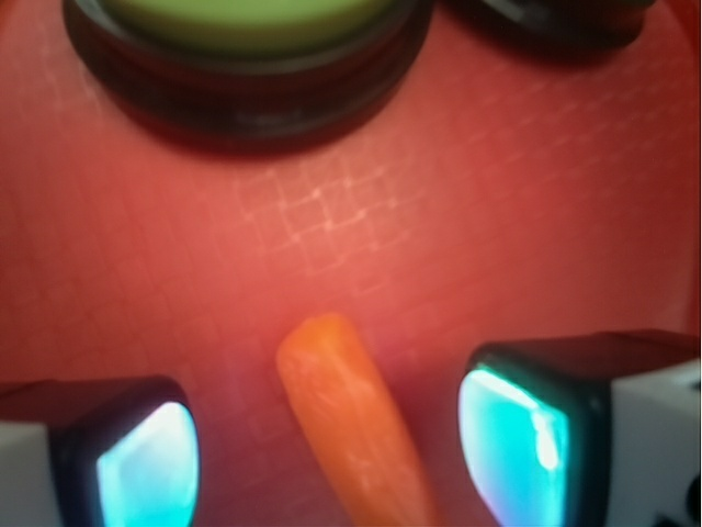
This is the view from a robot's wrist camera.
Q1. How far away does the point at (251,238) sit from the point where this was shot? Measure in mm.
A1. 86 mm

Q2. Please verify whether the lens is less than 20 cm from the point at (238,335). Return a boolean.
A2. true

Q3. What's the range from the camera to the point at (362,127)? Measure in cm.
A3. 9.3 cm

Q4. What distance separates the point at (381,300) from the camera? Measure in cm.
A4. 8.9 cm

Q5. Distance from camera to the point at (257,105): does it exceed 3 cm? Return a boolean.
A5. true

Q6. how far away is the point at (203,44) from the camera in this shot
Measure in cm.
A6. 6.3 cm

